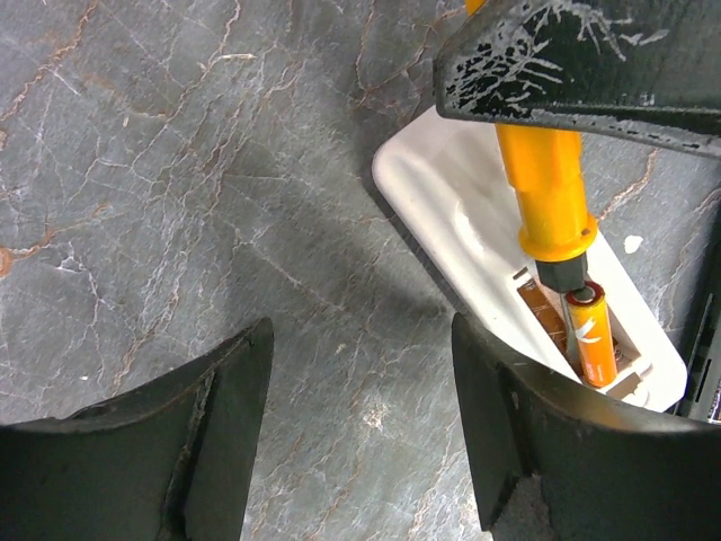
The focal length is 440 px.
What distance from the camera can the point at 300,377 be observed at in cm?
15.6

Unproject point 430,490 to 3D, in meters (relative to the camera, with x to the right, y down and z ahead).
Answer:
(0.024, 0.084, 0.168)

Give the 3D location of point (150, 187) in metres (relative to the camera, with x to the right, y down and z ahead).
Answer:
(-0.070, -0.027, 0.141)

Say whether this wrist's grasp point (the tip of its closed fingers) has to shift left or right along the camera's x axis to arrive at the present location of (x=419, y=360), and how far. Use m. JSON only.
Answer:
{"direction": "right", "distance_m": 0.021}

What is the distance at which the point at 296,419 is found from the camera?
158mm

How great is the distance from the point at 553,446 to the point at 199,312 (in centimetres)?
11.8

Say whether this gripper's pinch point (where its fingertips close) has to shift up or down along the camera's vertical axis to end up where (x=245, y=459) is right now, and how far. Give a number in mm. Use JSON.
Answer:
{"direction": "down", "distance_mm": 31}

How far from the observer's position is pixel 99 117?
0.448ft

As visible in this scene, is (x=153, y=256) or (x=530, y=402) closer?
(x=530, y=402)

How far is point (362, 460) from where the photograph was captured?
0.163 meters

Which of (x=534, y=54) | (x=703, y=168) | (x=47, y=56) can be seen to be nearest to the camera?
(x=534, y=54)

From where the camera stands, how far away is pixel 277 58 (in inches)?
5.45

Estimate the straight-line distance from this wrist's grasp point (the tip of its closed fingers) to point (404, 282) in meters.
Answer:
0.022

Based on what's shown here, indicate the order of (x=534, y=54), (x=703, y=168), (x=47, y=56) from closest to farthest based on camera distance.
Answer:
(x=534, y=54) < (x=47, y=56) < (x=703, y=168)

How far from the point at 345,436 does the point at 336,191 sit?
0.290 ft

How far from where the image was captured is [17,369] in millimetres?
147

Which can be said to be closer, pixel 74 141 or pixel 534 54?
pixel 534 54

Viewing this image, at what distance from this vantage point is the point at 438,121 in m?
0.136

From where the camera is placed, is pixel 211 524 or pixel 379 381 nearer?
pixel 211 524

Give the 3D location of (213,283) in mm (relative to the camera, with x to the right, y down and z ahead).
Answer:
(-52, 4, 148)

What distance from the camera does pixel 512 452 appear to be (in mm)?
90

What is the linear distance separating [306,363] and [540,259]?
0.282ft

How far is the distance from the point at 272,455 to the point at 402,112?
0.129 meters

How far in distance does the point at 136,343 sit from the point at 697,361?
20.0 cm

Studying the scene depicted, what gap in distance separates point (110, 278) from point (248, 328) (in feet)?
0.168

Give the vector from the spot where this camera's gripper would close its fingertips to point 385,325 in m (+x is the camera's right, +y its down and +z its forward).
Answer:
(0.009, -0.001, 0.007)

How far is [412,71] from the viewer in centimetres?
14.3
